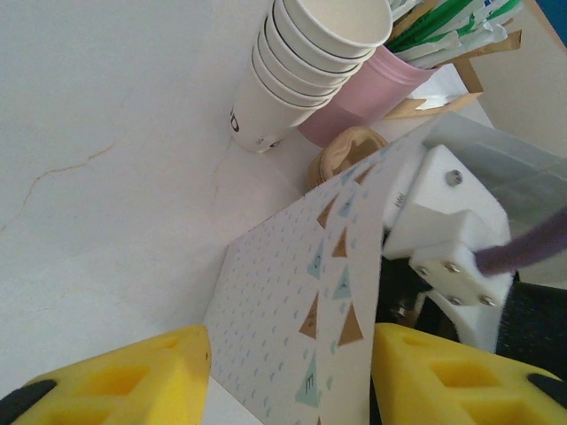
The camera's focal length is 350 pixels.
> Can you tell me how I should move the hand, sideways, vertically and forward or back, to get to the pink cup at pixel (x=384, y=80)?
3.7 inches to the right, 1.6 inches up and 11.4 inches forward in the hand's frame.
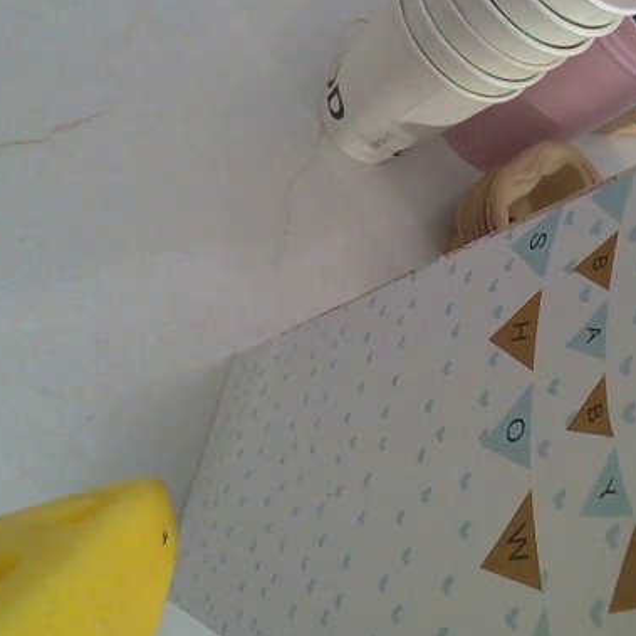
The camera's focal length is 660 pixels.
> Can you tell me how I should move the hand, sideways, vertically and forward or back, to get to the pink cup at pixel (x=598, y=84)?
3.9 inches to the right, 0.0 inches up and 12.5 inches forward in the hand's frame.
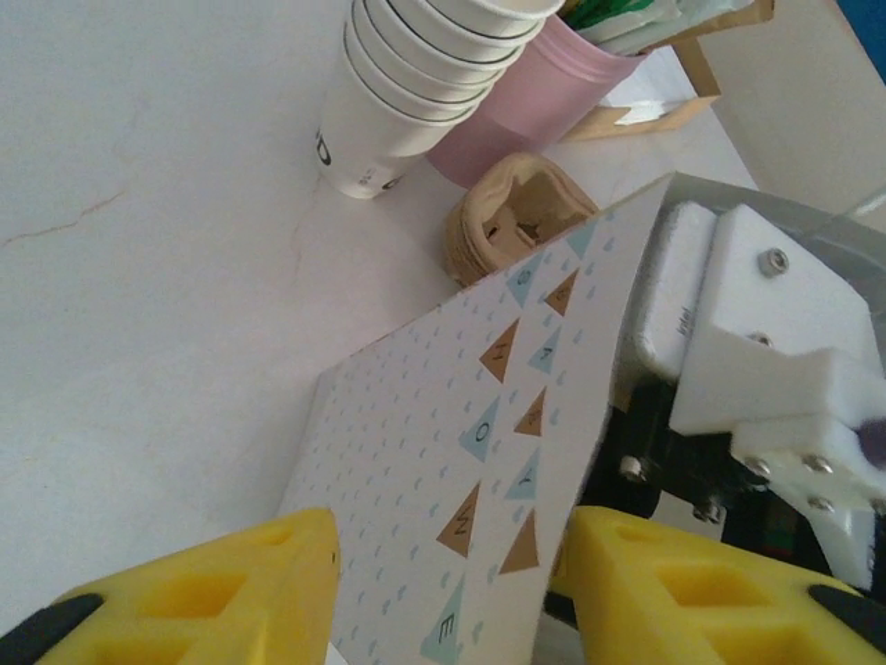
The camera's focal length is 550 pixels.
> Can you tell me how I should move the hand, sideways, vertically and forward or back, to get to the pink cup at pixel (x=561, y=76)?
2.7 inches to the right, 2.7 inches up and 11.5 inches forward in the hand's frame.
